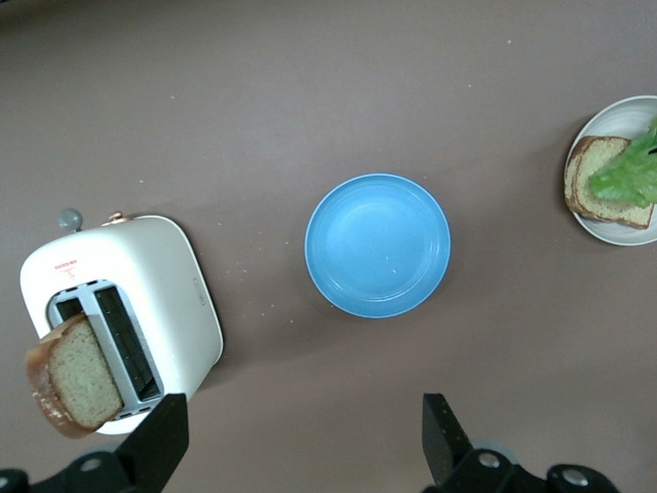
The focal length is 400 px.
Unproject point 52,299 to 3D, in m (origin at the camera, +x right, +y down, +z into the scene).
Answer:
(-0.286, 0.050, 0.404)

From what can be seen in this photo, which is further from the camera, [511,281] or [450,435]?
[511,281]

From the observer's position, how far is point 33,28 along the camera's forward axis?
1.667ft

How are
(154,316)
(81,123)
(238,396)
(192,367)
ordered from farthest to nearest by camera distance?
(238,396)
(81,123)
(192,367)
(154,316)

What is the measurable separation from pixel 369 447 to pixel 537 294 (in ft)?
1.138

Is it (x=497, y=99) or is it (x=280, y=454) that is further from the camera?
(x=280, y=454)

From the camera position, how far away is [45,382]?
1.132 ft

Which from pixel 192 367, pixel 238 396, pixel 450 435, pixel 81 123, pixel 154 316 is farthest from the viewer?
pixel 238 396

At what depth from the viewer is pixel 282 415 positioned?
1.991 feet

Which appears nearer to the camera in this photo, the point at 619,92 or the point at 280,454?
the point at 619,92

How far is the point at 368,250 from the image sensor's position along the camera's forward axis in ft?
1.838

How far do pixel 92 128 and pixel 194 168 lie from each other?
0.471 feet

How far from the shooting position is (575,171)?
515mm

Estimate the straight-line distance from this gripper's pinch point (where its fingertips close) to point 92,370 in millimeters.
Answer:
337

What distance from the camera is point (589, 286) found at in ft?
1.913

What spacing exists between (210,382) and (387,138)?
0.439 metres

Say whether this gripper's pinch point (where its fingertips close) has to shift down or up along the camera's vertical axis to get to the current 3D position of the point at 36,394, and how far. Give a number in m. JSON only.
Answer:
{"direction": "down", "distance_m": 0.064}

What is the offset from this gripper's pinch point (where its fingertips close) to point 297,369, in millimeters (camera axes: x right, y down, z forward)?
(-42, 115, 430)

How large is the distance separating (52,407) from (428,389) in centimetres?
47.6

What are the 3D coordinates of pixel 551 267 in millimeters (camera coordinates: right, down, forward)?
(321, 24, 577)

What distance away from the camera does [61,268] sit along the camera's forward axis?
1.296ft

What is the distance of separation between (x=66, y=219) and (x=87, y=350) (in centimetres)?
13.9

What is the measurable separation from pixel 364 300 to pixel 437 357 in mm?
147

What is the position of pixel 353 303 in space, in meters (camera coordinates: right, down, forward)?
(0.031, 0.074, 0.564)

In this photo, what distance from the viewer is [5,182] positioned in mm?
539

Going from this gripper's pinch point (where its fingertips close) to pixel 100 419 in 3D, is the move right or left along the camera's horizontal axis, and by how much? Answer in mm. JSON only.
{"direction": "left", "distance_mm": 218}

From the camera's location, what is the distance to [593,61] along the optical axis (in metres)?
0.530
